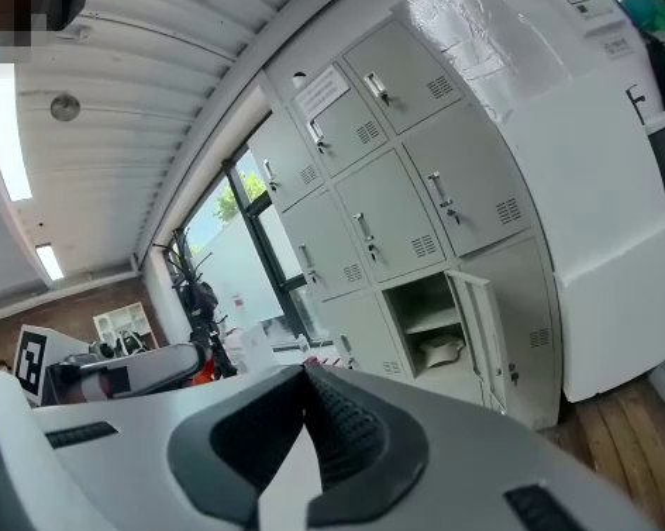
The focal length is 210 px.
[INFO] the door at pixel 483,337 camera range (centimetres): 54
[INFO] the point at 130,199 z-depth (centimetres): 193
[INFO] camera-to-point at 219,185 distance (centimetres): 215
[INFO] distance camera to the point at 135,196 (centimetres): 195
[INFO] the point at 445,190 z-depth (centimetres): 60
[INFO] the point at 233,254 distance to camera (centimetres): 226
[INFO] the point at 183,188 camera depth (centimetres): 201
